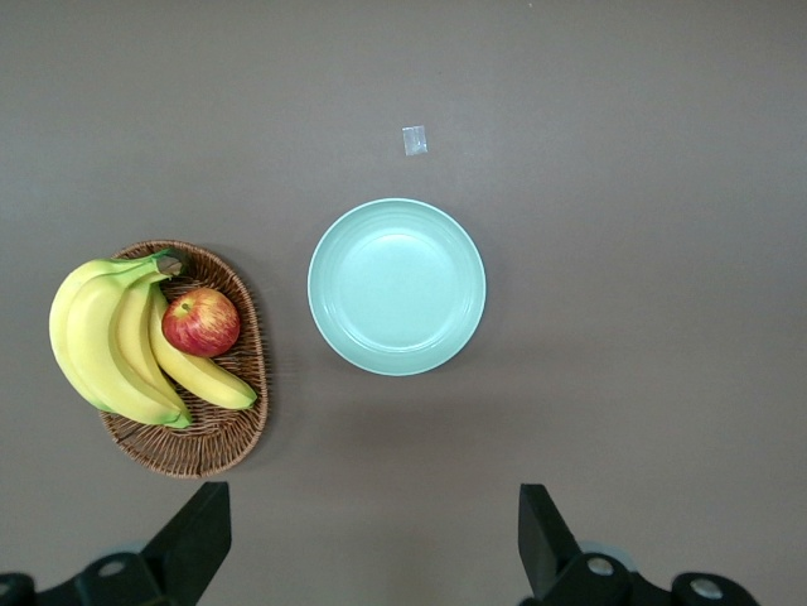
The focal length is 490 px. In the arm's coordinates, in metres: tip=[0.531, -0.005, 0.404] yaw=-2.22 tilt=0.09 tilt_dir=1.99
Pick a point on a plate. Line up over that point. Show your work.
Plate: at (395, 285)
Going straight down, the gripper lands at: (414, 302)
Error right in the picture ≈ -0.022 m
Error up in the picture ≈ 0.019 m
Picture right, in the arm's axes = (cos(yaw), sin(yaw)) = (cos(-2.22), sin(-2.22)) = (-0.605, -0.797)
Picture up, in the arm's axes = (-sin(yaw), cos(yaw)) = (0.797, -0.605)
Move = error right · picture right + error up · picture up = -0.022 · (-0.605, -0.797) + 0.019 · (0.797, -0.605) = (0.028, 0.006) m
New position = tip + move = (0.531, -0.005) + (0.028, 0.006) = (0.559, 0.001) m
Length of the move = √(0.028² + 0.006²) = 0.029 m
Lined up to begin with (within 0.02 m)? 0.029 ≥ 0.02, so no
